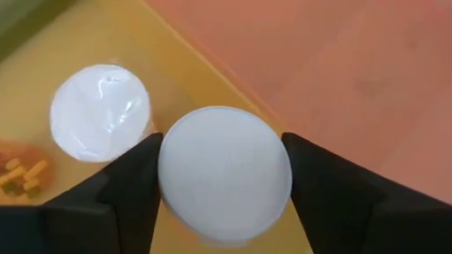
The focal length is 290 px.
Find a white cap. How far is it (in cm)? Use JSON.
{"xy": [225, 165], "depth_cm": 9.0}
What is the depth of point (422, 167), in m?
0.18
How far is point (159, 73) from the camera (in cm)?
19.9
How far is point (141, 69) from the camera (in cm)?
20.0
